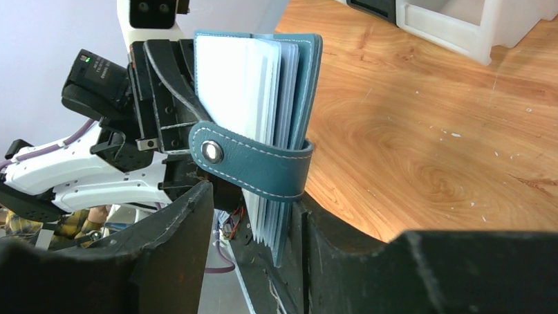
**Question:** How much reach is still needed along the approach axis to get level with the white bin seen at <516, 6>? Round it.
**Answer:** 6 in.

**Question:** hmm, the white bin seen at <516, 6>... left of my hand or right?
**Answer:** Going by the photo, right.

